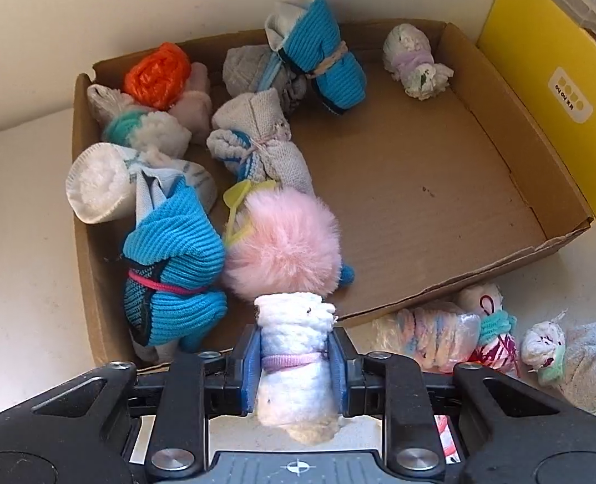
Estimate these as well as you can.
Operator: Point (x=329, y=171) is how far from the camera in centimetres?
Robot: Around 30.2 centimeters.
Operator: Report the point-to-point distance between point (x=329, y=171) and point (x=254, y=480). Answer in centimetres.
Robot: That's roughly 26.3 centimeters.
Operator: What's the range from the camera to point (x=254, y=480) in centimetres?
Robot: Point (x=254, y=480) sits about 5.7 centimeters away.
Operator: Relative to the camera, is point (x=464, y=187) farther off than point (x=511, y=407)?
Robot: yes
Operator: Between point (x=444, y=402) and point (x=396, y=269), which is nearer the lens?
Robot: Point (x=444, y=402) sits closer.
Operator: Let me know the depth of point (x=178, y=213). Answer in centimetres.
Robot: Point (x=178, y=213) sits about 20.3 centimeters away.
